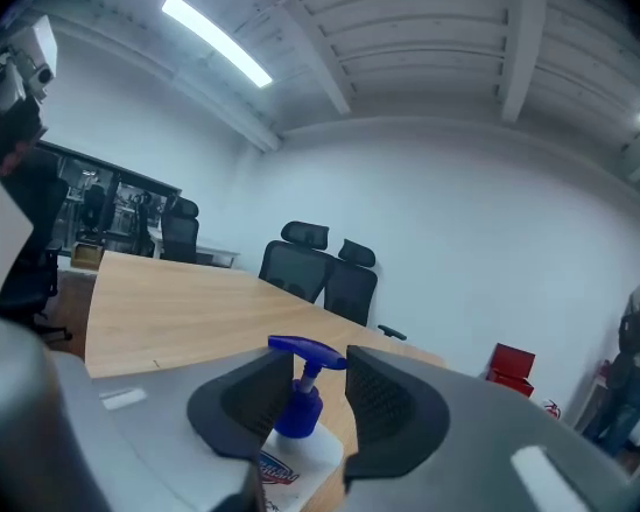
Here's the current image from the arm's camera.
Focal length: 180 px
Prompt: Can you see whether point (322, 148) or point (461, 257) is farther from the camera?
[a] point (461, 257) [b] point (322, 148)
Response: b

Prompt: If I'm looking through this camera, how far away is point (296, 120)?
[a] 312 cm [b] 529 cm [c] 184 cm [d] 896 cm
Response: c

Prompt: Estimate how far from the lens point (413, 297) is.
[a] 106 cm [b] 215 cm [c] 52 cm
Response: a

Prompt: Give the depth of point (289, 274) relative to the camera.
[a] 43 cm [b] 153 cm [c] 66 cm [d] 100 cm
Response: d

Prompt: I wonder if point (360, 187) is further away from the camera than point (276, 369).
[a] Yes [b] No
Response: a

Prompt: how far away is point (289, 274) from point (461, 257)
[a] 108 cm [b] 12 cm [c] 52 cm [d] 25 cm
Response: a

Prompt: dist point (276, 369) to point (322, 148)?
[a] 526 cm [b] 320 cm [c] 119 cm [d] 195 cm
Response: d

